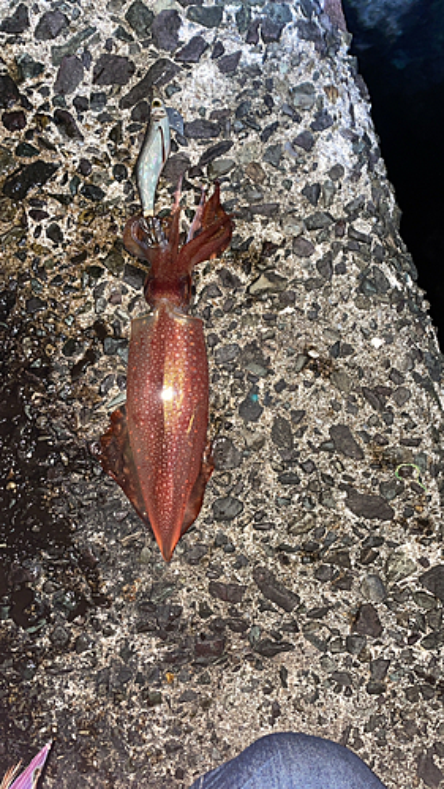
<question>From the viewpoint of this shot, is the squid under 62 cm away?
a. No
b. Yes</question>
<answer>a</answer>
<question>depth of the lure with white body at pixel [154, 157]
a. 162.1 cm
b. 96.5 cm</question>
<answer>b</answer>
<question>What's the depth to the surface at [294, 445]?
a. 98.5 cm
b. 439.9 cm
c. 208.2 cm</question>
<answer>a</answer>
